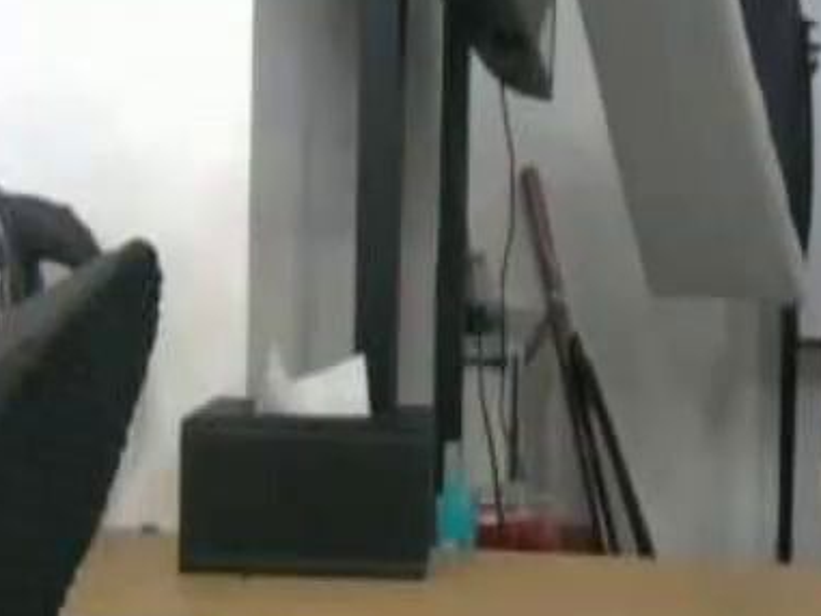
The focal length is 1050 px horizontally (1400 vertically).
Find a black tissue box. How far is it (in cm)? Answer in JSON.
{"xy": [285, 492], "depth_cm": 84.8}
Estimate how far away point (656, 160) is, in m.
2.099
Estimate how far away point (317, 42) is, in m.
1.131
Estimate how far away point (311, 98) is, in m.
1.113
